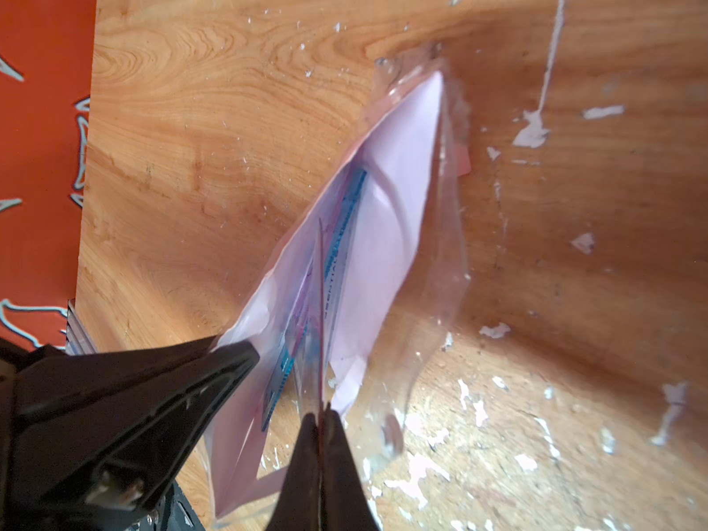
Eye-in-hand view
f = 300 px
Is the point at (72, 284) at less than 1.1 meters from the camera? Return a boolean.
True
The point at (89, 275) and the point at (551, 493): which one is nearer to the camera?
point at (551, 493)
the depth at the point at (473, 276), in m?
0.139
Tell me the distance between the point at (89, 275) and the point at (473, 276). Measure in m.
0.538
From the camera, how far is the point at (671, 136), in m?
0.107
How distant is the point at (551, 93) from the point at (551, 493), in m?
0.145
What's the range from the camera to the point at (551, 93), in m?
0.122
distance from camera to the point at (634, 244), in m?
0.112
